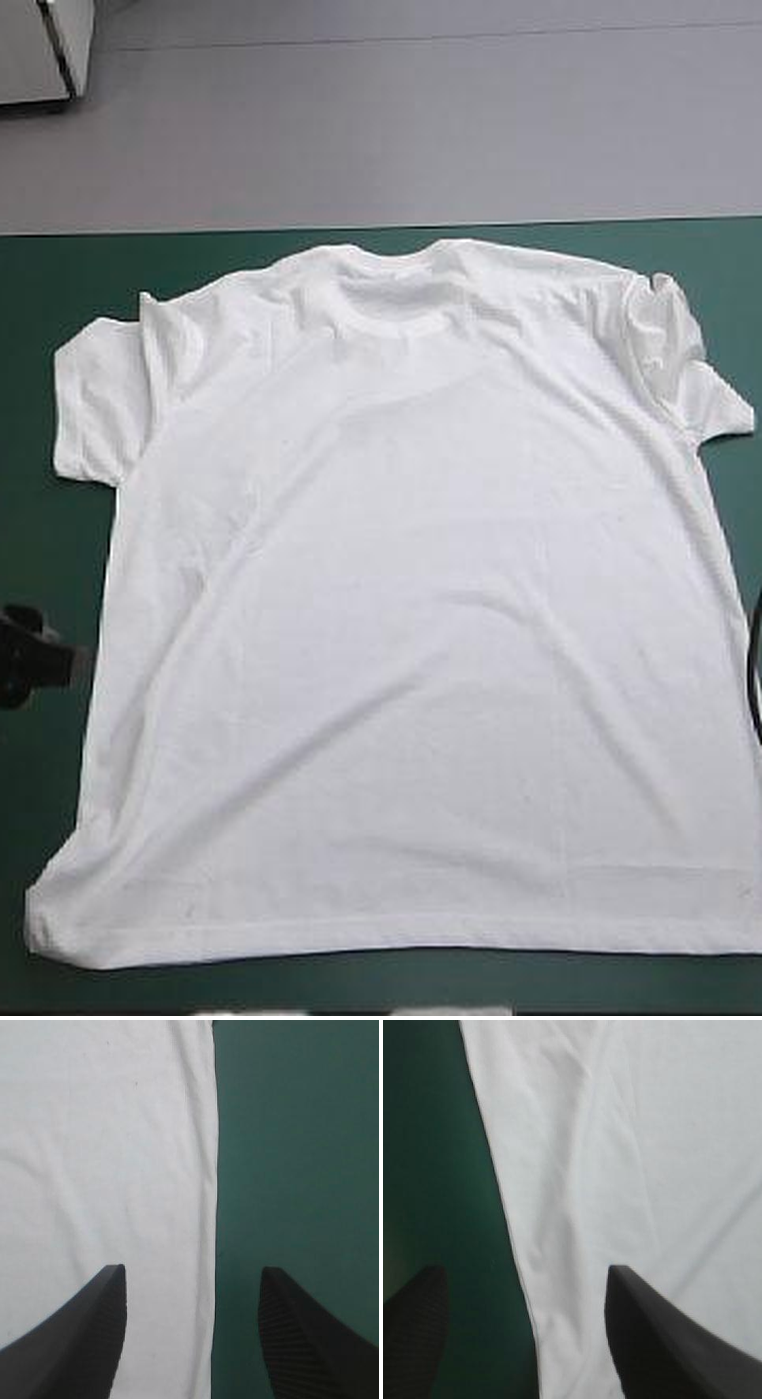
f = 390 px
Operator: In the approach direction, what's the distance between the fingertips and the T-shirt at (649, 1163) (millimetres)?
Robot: Around 193mm
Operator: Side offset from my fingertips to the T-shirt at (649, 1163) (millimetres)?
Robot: Right 97mm
